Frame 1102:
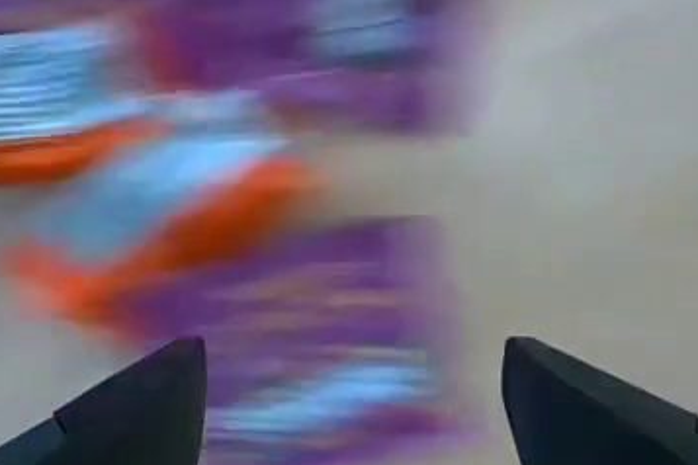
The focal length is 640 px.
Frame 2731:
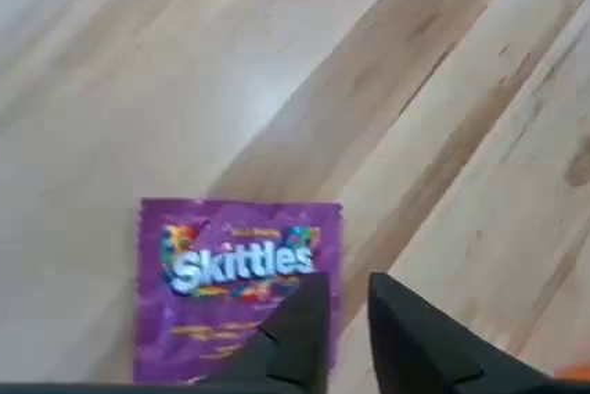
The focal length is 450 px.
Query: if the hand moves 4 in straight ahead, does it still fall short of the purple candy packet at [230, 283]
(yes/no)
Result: no
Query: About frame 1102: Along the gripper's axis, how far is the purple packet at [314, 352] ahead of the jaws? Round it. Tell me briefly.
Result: 3 in more.
